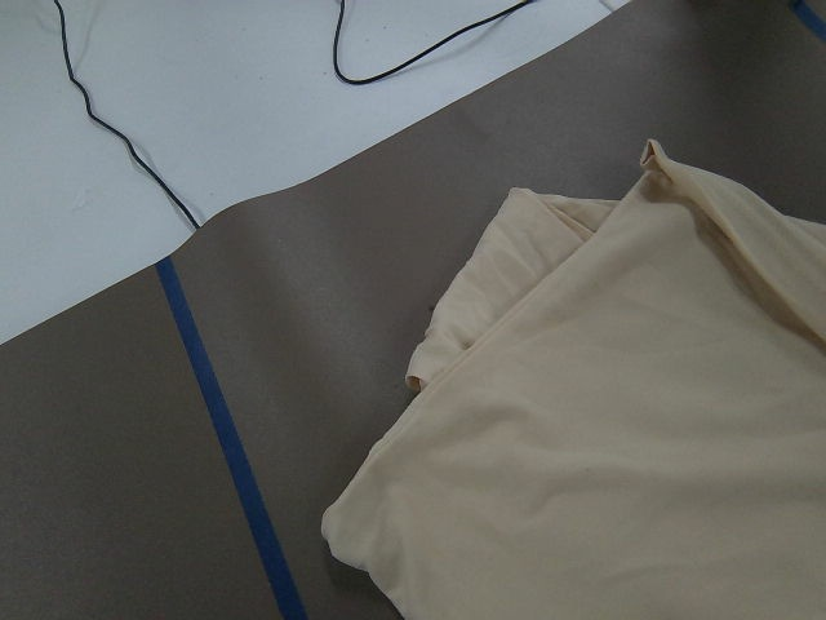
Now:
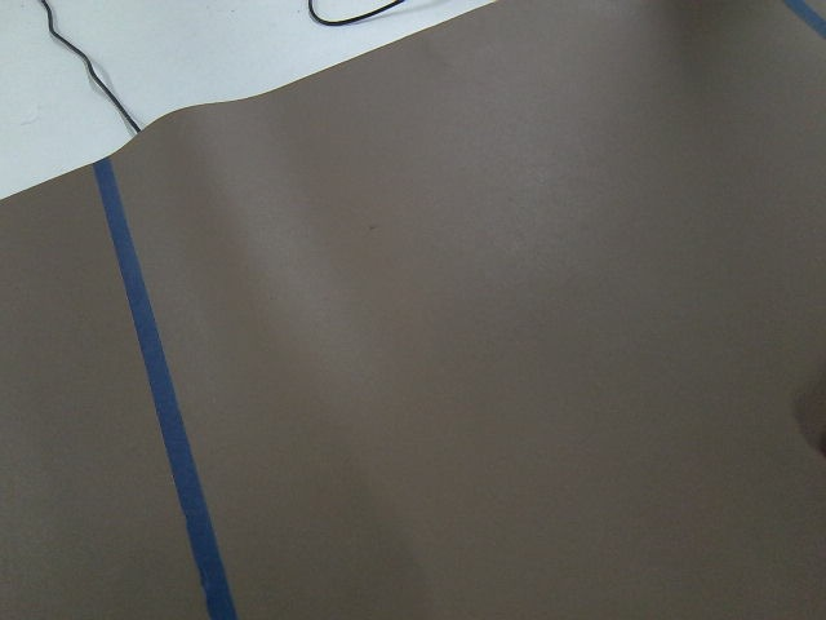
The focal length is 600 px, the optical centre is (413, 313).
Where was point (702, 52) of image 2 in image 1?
[740, 99]
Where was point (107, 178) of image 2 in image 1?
[170, 276]
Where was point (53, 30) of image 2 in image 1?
[92, 113]
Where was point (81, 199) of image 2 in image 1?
[148, 299]
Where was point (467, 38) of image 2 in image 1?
[502, 104]
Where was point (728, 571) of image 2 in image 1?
out of view
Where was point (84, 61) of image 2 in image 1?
[125, 143]
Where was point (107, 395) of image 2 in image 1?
[195, 497]
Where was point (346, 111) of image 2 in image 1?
[392, 190]
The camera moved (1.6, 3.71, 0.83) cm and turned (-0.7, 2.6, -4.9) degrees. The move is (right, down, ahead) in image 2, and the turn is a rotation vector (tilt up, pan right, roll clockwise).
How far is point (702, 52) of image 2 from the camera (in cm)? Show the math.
Same point in image 1: (740, 99)
Lens distortion: small
With the camera's turn undone = (740, 99) rotated by (0.7, -2.6, 4.9) degrees = (724, 123)
Shift in y = 123 - 52 = 71 px
Pixels from centre = 123 - 313 = -190 px
Depth = (focal length * move down - pixels from centre * move ahead) / shift = (600 * 3.71 - (-190) * 0.83) / 71 = (2226 - (-157.7)) / 71 = 2383.7 / 71 = 33.6 cm
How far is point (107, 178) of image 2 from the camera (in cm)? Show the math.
Same point in image 1: (170, 276)
Lens distortion: small
With the camera's turn undone = (170, 276) rotated by (0.7, -2.6, 4.9) degrees = (142, 246)
Shift in y = 246 - 178 = 68 px
Pixels from centre = 246 - 313 = -67 px
Depth = (focal length * move down - pixels from centre * move ahead) / shift = (600 * 3.71 - (-67) * 0.83) / 68 = (2226 - (-55.61)) / 68 = 2281.61 / 68 = 33.6 cm
